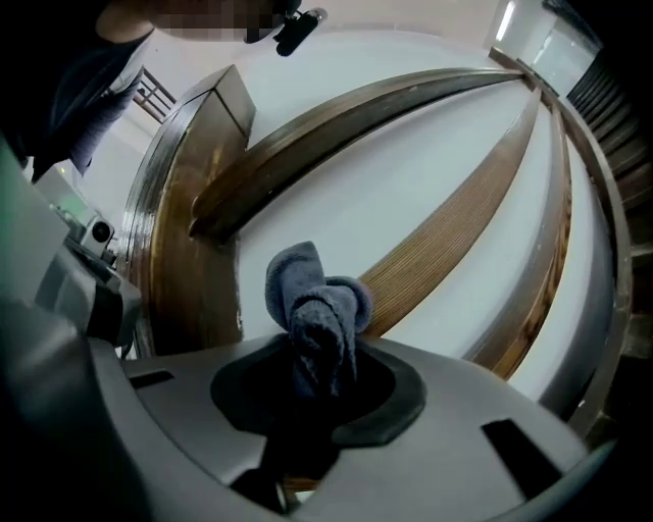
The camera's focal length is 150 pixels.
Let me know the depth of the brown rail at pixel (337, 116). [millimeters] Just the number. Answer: 154
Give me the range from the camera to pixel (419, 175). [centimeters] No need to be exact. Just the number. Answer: 21
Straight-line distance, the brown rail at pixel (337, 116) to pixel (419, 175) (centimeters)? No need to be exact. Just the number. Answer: 16
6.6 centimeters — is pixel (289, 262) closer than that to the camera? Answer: No.
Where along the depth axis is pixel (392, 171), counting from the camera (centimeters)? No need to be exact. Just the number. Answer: 21
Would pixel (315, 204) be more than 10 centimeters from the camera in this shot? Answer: Yes.
